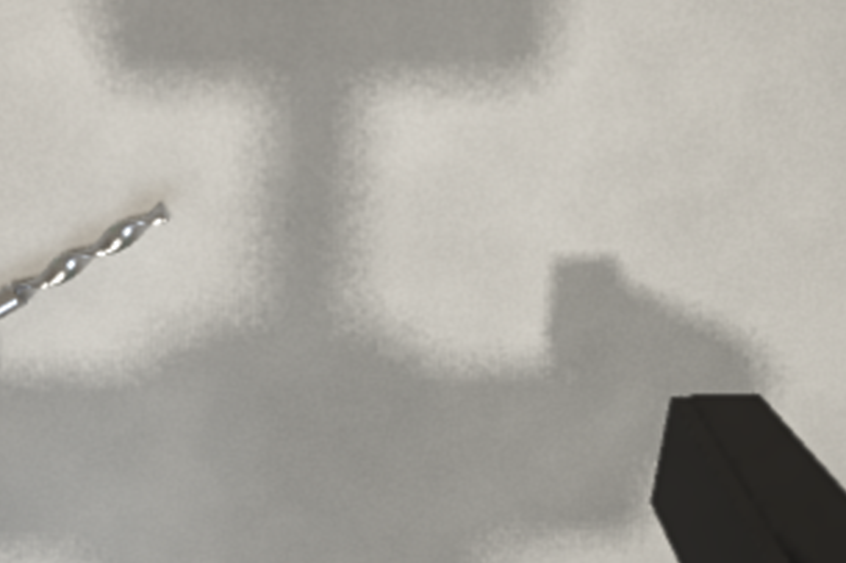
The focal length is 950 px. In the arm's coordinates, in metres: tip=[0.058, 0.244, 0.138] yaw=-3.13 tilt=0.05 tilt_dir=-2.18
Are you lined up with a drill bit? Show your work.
Drill bit: at (23, 292)
Where the gripper would land: (259, 234)
Offset right in the image ~ -0.040 m
Offset up in the image ~ -0.009 m
Image right, in the arm's axes = (cos(yaw), sin(yaw)) = (cos(-3.13), sin(-3.13)) = (-1.000, -0.012)
Image up, in the arm's axes = (-sin(yaw), cos(yaw)) = (0.012, -1.000)
Move = offset right * image right + offset up * image up = -0.040 * (-1.000, -0.012) + (-0.009) * (0.012, -1.000) = (0.040, 0.009) m
New position = tip + move = (0.058, 0.244) + (0.040, 0.009) = (0.098, 0.253) m
Distance to move = sqrt(0.040**2 + 0.009**2) = 0.041 m
Lined up (within 0.02 m)? 0.041 >= 0.02, so no
